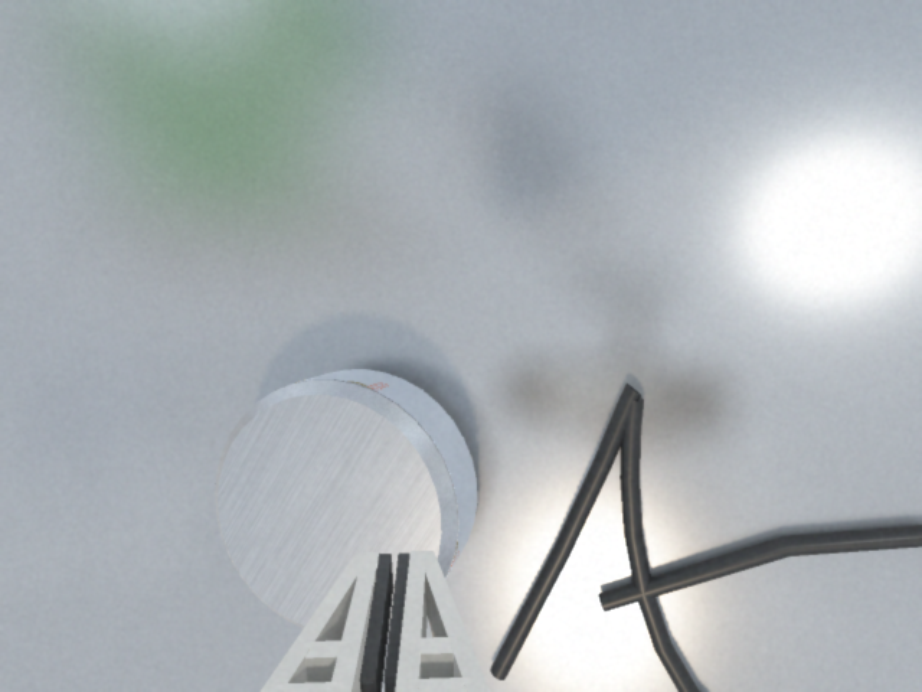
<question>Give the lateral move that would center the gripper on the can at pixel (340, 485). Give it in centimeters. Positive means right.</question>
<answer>-2.5</answer>
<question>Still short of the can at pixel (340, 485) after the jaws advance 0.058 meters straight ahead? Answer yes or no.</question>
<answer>yes</answer>
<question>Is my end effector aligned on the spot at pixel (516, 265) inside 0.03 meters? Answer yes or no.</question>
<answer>no</answer>
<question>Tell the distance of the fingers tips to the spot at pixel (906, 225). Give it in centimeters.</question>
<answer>17.3</answer>
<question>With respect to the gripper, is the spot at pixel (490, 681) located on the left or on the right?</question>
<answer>right</answer>
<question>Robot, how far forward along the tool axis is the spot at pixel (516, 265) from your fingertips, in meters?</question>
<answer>0.117</answer>
